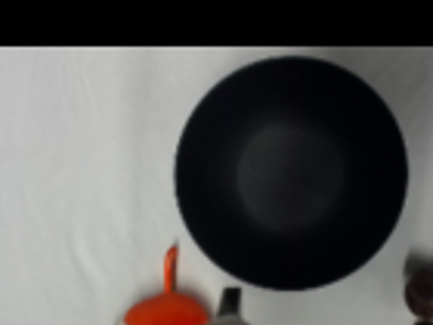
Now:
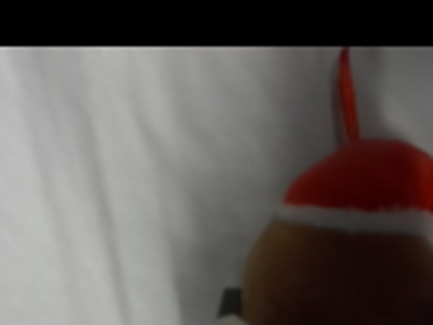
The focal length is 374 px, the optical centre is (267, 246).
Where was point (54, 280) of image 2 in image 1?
[9, 319]
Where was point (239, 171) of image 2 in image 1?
[118, 285]
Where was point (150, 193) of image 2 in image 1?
[69, 286]
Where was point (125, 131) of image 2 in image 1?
[62, 253]
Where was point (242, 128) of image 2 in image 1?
[123, 264]
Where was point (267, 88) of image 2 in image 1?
[138, 248]
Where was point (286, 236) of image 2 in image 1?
out of view
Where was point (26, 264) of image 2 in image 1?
out of view
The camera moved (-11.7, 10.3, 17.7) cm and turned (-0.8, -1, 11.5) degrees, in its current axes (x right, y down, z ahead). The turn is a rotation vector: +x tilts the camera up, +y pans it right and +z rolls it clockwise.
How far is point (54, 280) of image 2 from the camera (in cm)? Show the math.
In image 1: (9, 319)
Lens distortion: small
Without the rotation = (9, 319) rotated by (0.8, 1, -11.5) degrees = (38, 361)
Disparity in y = 361 − 280 = 81 px
Pixels from centre = 361 − 246 = 115 px
Depth = (focal length × move down − pixels from centre × move ahead) / disparity = (374 × 10.3 − 115 × 17.7) / 81 = (3852.2 − 2035.5) / 81 = 1816.7 / 81 = 22.4 cm
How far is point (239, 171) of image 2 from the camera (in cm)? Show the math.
In image 1: (118, 285)
Lens distortion: small
Without the rotation = (118, 285) rotated by (0.8, 1, -11.5) degrees = (136, 308)
Disparity in y = 308 − 171 = 137 px
Pixels from centre = 308 − 246 = 62 px
Depth = (focal length × move down − pixels from centre × move ahead) / disparity = (374 × 10.3 − 62 × 17.7) / 137 = (3852.2 − 1097.4) / 137 = 2754.8 / 137 = 20.1 cm
